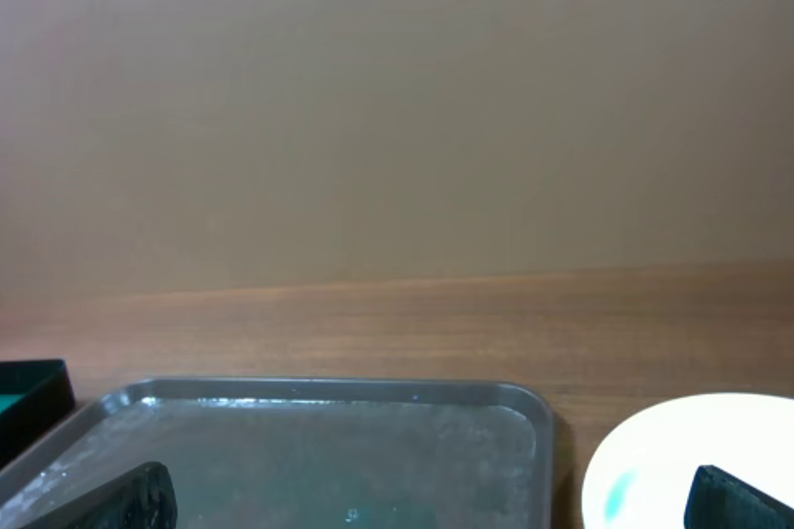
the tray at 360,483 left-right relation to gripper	left
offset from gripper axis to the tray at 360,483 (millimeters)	47 to the left and 189 down
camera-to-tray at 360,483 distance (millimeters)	351
